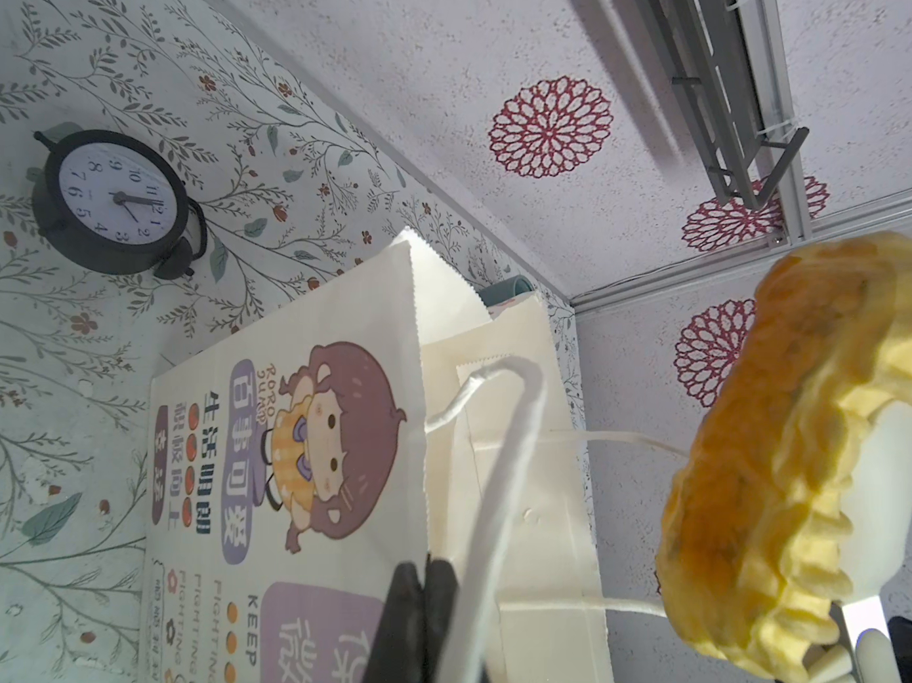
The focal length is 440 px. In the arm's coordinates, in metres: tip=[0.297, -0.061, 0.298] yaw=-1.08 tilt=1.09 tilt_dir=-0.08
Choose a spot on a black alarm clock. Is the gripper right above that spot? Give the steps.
Black alarm clock: at (111, 202)
Spot straight below the gripper: (90, 545)
Gap right in the image ≈ -0.042 m, after correcting for the viewing angle (in raw pixels, the point is right of the landing spot)
Gap up in the image ≈ 0.210 m
Image right, in the arm's axes = (cos(yaw), sin(yaw)) = (cos(-1.08), sin(-1.08)) = (0.471, -0.882)
Image up, in the arm's axes = (-sin(yaw), cos(yaw)) = (0.882, 0.471)
Move = gap right × image right + gap up × image up = -0.042 × (0.471, -0.882) + 0.210 × (0.882, 0.471) = (0.165, 0.136) m
Goal = tip + move = (0.297, -0.061) + (0.165, 0.136) = (0.462, 0.075) m
Length of the move = √(0.165² + 0.136²) = 0.214 m
Lined up (within 0.02 m)? 0.214 ≥ 0.02, so no
